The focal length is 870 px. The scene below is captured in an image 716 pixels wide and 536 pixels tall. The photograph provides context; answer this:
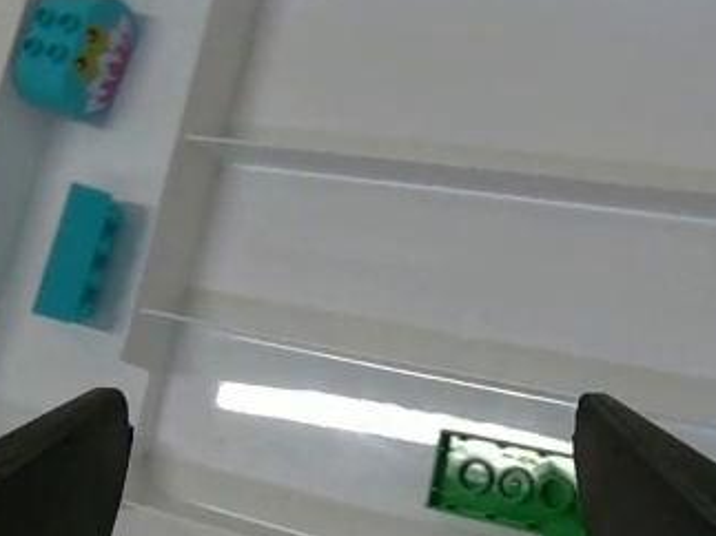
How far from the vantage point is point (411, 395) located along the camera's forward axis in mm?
357

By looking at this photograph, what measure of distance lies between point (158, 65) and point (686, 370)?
0.293 meters

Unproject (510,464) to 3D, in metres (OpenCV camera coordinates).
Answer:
(0.058, 0.075, 0.329)

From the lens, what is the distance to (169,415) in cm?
39.7

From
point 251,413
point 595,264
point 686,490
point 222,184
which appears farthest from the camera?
point 222,184

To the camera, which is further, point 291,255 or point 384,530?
point 291,255

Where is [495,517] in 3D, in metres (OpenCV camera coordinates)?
(0.052, 0.095, 0.327)

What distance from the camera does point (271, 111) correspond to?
0.413m

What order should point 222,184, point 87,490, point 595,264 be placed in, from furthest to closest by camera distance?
point 222,184 → point 595,264 → point 87,490

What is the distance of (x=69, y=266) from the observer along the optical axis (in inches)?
15.80

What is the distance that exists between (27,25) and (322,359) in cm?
22.4

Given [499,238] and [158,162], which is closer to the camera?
[499,238]

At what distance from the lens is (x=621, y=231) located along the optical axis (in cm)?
34.1

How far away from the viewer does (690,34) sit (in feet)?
1.144

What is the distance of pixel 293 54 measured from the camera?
41.6cm

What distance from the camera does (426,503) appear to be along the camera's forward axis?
13.04 inches

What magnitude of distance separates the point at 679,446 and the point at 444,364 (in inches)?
9.53

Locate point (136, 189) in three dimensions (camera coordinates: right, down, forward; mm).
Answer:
(-109, -39, 435)

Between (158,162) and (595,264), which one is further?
(158,162)

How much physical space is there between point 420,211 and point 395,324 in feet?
0.163

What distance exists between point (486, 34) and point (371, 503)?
0.678ft

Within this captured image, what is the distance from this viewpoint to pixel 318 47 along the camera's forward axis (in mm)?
411

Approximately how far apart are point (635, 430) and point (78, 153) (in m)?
0.389
